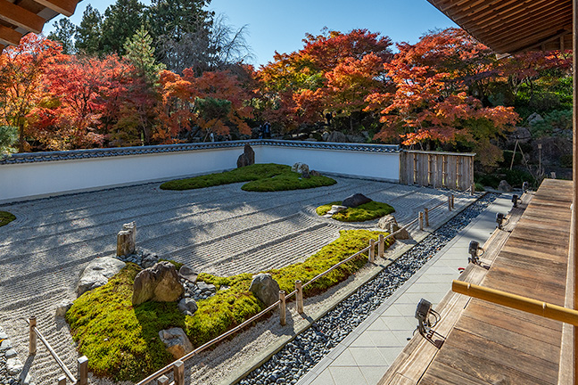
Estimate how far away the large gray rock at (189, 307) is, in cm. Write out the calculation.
Opposite edges: (177, 306), (198, 306)
Actual size ≈ 27.8 cm
Size in pixels = 198 − 177 = 21 px
Focal length ≈ 350 px
Depth = focal length × actual size / size in pixels = 350 × 27.8 / 21 = 463.3 cm
